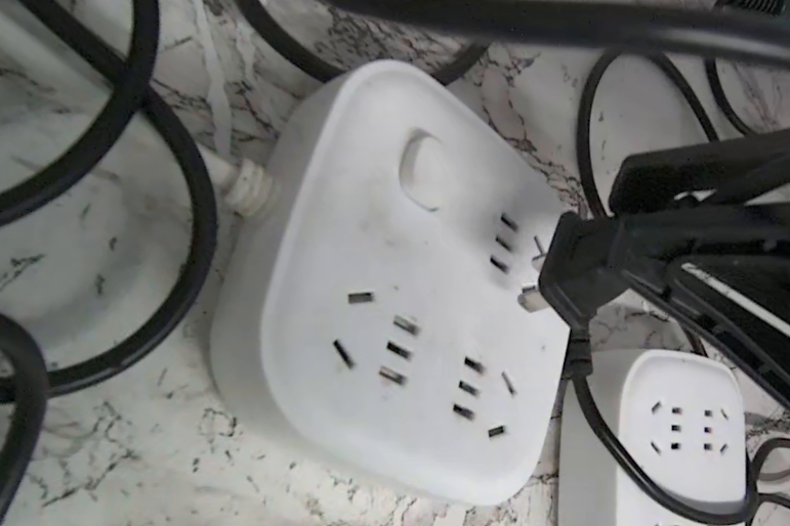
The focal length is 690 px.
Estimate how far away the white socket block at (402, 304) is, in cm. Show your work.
True size ≈ 9.5 cm
Edge pixels: (347, 470), (468, 108)
Size in pixels = √((468 − 347)² + (470 − 108)²) = 382 px
Depth = focal length × true size / size in pixels = 690 × 9.5 / 382 = 17.2 cm
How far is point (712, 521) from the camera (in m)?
0.261
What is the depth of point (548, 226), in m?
0.209
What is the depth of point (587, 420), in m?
0.229
